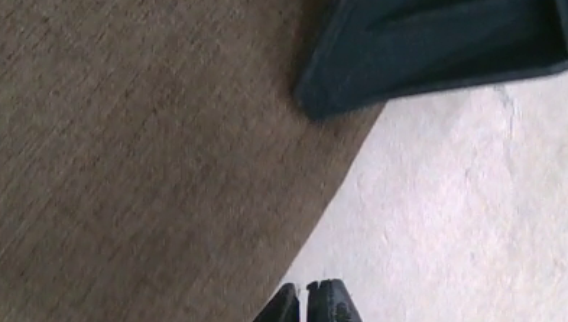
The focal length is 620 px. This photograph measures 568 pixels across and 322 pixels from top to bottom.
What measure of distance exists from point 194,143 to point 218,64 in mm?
24

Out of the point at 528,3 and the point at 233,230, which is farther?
the point at 233,230

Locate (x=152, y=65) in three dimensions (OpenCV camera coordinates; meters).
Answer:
(-0.035, -0.026, 0.175)

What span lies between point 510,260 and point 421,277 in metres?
0.051

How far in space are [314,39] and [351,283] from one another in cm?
8.6

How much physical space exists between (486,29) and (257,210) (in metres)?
0.087

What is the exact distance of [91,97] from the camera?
0.169m

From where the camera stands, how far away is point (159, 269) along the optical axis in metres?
0.184

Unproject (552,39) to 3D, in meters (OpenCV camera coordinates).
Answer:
(0.071, -0.032, 0.159)

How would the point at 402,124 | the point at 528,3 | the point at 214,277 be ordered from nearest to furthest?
the point at 528,3 → the point at 214,277 → the point at 402,124

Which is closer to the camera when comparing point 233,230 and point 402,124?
point 233,230

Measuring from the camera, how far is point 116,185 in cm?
17.5

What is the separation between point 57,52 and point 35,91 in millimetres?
11

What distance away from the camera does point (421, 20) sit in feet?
0.539

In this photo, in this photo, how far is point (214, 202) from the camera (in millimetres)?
189

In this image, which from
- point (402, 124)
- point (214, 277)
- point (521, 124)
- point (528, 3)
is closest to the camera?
point (528, 3)

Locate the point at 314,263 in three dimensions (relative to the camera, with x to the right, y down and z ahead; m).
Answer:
(0.011, 0.035, 0.210)

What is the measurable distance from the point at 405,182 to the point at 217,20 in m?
0.089

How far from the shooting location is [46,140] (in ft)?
0.542

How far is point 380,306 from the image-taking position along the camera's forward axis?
0.227 m

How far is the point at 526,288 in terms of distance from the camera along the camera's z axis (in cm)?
26.6

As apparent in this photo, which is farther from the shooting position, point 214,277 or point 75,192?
point 214,277

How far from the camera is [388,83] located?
0.595ft
